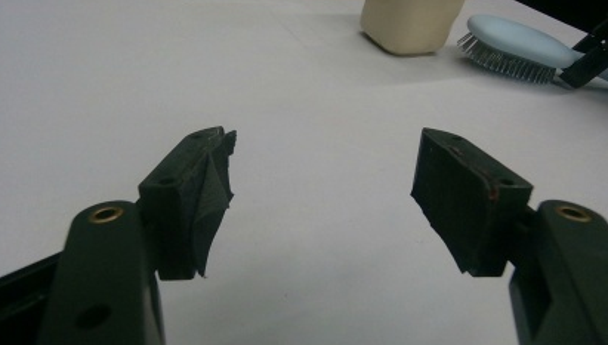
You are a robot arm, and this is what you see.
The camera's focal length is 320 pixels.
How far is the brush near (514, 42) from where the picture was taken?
Depth: 312 mm.
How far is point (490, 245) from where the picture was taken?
Depth: 79 mm.
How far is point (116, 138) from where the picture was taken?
Depth: 192 mm.
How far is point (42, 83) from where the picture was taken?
Depth: 219 mm.
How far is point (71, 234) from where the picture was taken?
Depth: 67 mm.
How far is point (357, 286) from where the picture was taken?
Depth: 146 mm.
